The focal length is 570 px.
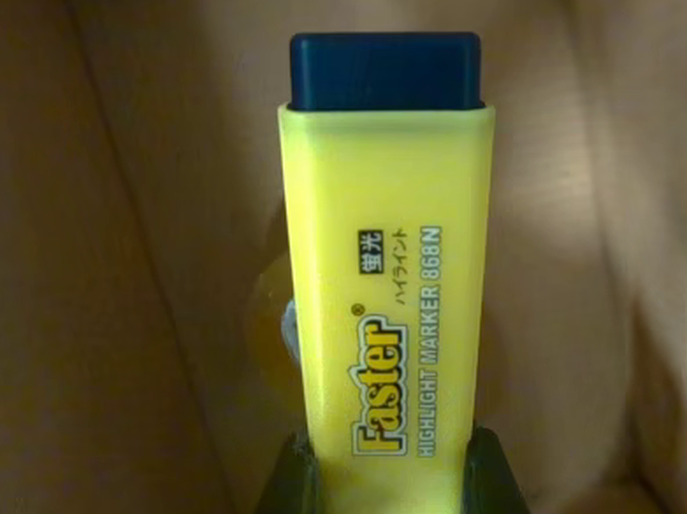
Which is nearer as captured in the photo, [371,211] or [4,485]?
[371,211]

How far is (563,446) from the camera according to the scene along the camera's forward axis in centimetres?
17.4

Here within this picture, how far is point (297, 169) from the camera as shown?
6.1 cm

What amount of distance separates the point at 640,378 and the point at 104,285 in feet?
0.494

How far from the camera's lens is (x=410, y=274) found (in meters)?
0.062

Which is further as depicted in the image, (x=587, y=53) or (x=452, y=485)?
(x=587, y=53)

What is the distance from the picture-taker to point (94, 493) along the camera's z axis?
12.6 cm

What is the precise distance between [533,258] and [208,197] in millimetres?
96

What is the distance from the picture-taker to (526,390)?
172 mm

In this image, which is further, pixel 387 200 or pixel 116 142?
pixel 116 142

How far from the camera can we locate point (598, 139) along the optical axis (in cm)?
15.3

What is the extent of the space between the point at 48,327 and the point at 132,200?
0.181ft

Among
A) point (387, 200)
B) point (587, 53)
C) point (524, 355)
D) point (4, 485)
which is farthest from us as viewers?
point (524, 355)

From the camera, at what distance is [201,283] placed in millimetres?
174

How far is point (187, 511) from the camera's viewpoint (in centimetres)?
15.9

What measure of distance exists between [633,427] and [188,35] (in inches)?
6.89

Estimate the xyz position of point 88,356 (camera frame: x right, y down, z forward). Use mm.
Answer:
(-58, 23, 135)

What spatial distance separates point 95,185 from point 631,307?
0.152 metres

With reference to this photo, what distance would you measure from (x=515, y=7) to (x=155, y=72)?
0.101 metres

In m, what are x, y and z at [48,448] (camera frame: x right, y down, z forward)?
(-0.057, 0.037, 0.117)

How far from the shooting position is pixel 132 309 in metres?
0.158

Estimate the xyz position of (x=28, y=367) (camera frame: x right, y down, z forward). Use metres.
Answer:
(-0.061, 0.022, 0.117)

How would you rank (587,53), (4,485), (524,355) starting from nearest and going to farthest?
(4,485) → (587,53) → (524,355)
